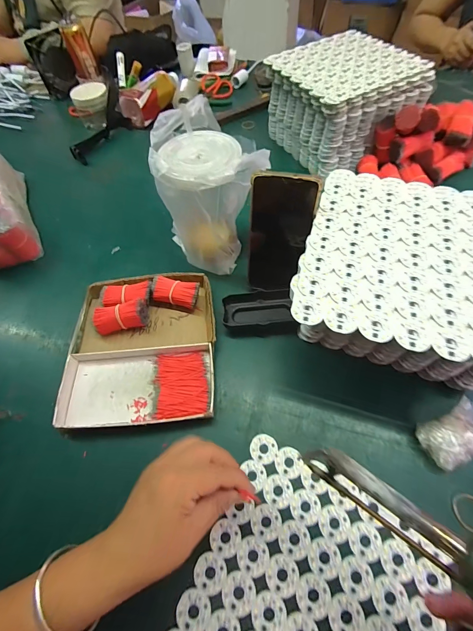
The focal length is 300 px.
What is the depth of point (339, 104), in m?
0.527
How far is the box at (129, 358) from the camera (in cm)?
40.6
